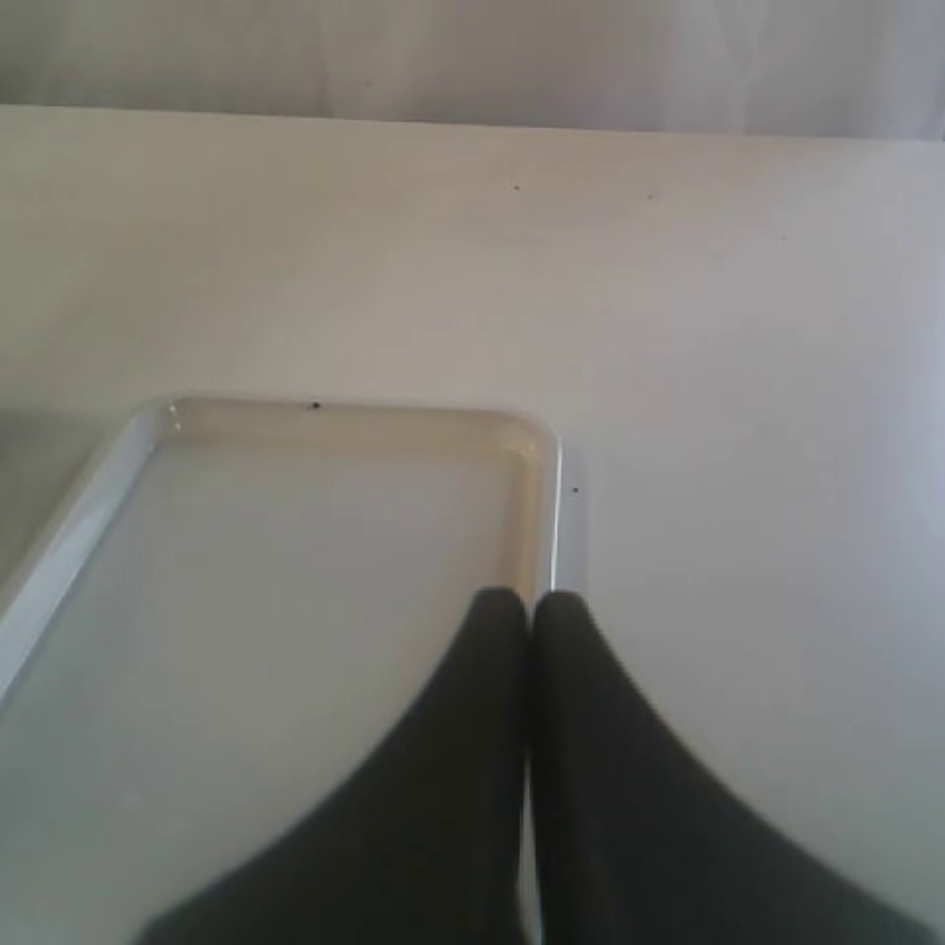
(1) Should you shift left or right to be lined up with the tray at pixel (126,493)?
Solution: Easy: left.
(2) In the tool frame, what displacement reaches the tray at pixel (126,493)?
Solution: It's 6.1 in to the left, 3.3 in down and 10.1 in forward in the gripper's frame.
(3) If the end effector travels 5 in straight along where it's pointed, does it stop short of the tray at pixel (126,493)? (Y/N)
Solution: Y
